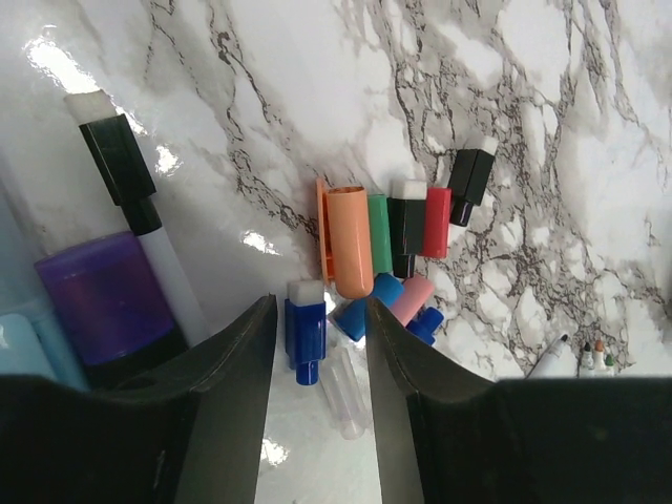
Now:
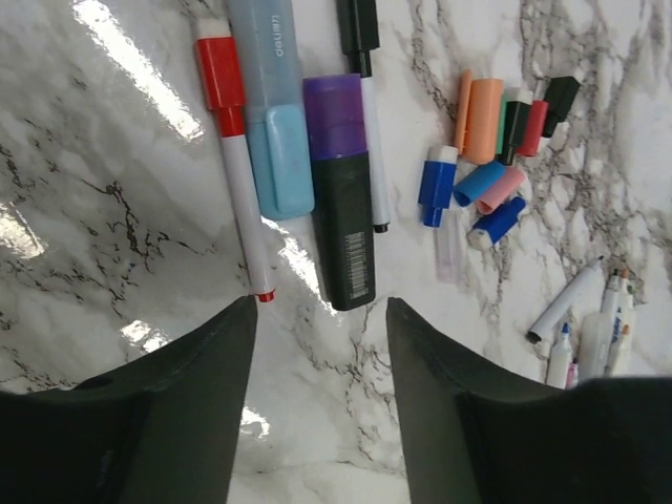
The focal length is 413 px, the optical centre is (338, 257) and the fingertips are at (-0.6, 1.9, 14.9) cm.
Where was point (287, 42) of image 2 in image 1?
out of view
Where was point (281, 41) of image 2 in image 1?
out of view
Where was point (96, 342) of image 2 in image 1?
out of view
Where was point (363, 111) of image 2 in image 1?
[156, 275]
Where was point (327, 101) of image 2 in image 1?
[75, 290]
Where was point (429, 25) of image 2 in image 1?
[254, 129]
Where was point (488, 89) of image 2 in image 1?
[348, 205]
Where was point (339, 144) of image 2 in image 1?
[116, 339]
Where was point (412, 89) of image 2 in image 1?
[243, 217]
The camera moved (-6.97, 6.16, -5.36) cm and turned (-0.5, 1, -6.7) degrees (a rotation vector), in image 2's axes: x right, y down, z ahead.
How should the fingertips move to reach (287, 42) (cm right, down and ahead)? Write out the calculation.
Match in image 1: out of view, so can't triangulate
Estimated depth ≈ 15.3 cm
Right of the camera = (x − centre x) × depth / focal length = (287 − 338) × 15.3 / 413 = -1.9 cm
Down from the camera = (y − centre y) × depth / focal length = (42 − 257) × 15.3 / 413 = -8.0 cm
Offset = (right, down, depth) − fingertips = (-1.9, -8.0, 15.3) − (-0.6, 1.9, 14.9) = (-1.3, -9.9, 0.4) cm
Between the fingers? no
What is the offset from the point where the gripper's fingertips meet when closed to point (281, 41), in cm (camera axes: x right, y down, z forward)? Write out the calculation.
Match in image 1: out of view, so can't triangulate
Estimated depth ≈ 15.1 cm
Right of the camera = (x − centre x) × depth / focal length = (281 − 338) × 15.1 / 413 = -2.1 cm
Down from the camera = (y − centre y) × depth / focal length = (41 − 257) × 15.1 / 413 = -7.9 cm
Offset = (right, down, depth) − fingertips = (-2.1, -7.9, 15.1) − (-0.6, 1.9, 14.9) = (-1.5, -9.8, 0.2) cm
Between the fingers? no
